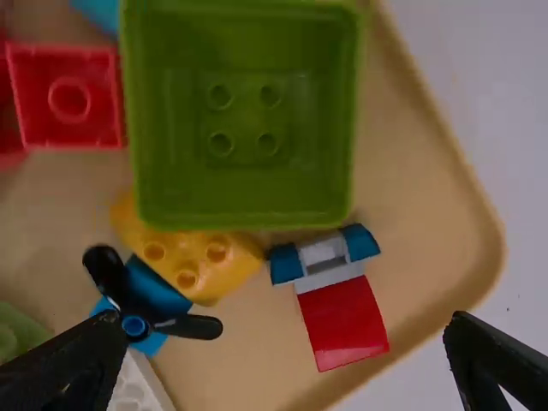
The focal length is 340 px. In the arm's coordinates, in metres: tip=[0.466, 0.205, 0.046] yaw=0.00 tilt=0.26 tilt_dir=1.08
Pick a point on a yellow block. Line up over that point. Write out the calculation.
Yellow block: at (204, 263)
Where the gripper would land: (267, 260)
Gap right in the image ≈ -0.026 m
Gap up in the image ≈ 0.004 m
Image right, in the arm's axes = (cos(yaw), sin(yaw)) = (cos(0.00), sin(0.00)) = (1.000, 0.000)
Image up, in the arm's axes = (-sin(yaw), cos(yaw)) = (0.000, 1.000)
Move = gap right × image right + gap up × image up = -0.026 × (1.000, 0.000) + 0.004 × (0.000, 1.000) = (-0.026, 0.004) m
New position = tip + move = (0.466, 0.205) + (-0.026, 0.004) = (0.440, 0.209) m
Distance to move = √((-0.026)² + 0.004²) = 0.026 m
Lined up already (within 0.02 m)? 0.026 ≥ 0.02, so no
